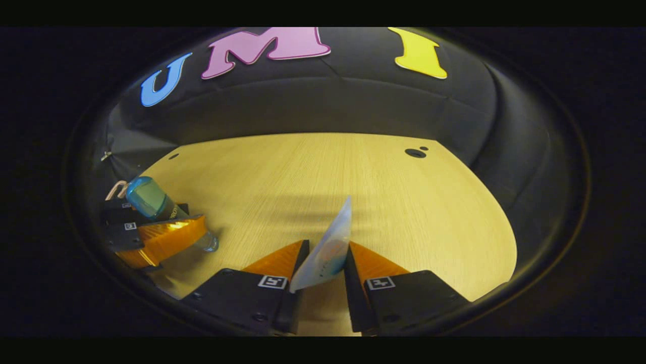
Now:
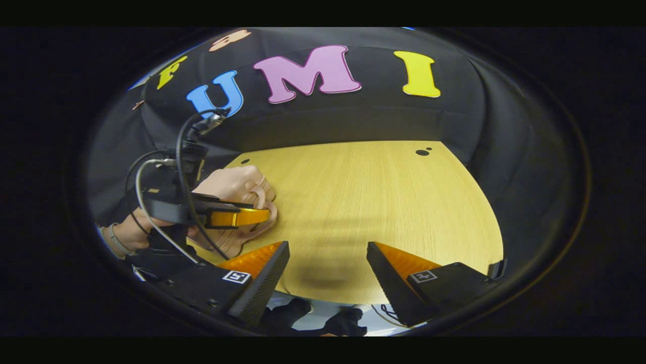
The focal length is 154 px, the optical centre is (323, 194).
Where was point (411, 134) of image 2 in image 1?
[399, 127]
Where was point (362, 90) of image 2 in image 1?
[331, 56]
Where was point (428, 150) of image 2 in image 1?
[423, 151]
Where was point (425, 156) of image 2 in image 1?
[419, 158]
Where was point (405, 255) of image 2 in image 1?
on the gripper
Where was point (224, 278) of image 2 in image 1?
on the gripper
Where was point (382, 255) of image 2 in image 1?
on the gripper
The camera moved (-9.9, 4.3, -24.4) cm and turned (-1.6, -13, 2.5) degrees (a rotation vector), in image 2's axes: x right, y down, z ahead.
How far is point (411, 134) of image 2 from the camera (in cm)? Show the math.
Same point in image 1: (399, 127)
Lens distortion: too large to triangulate
Depth by eye ≈ 58.1 cm
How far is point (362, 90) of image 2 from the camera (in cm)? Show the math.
Same point in image 1: (331, 56)
Lens distortion: too large to triangulate
Depth by eye ≈ 43.5 cm
